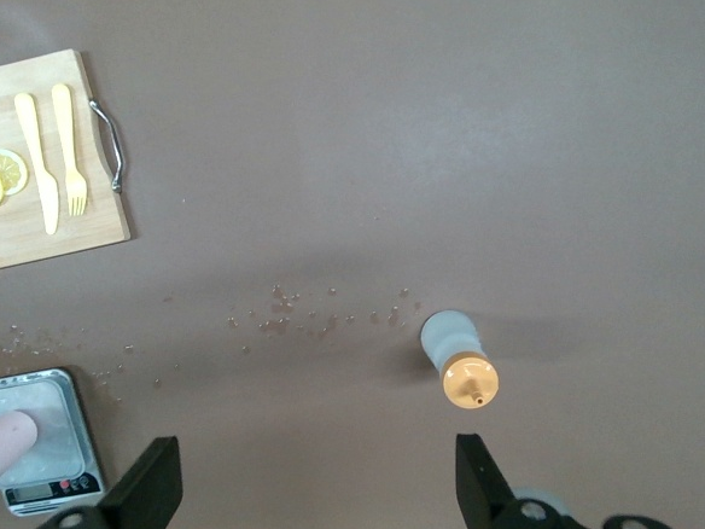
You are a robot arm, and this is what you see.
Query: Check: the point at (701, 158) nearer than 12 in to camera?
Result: no
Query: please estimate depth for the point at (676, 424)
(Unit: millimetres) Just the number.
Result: 606
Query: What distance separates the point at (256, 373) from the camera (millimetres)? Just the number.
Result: 630
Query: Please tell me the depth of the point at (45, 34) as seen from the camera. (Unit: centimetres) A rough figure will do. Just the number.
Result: 58
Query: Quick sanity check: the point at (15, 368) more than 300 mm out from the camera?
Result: yes
